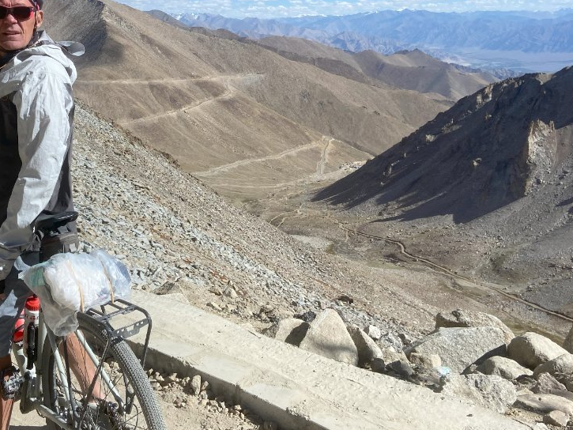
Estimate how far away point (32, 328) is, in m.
3.236
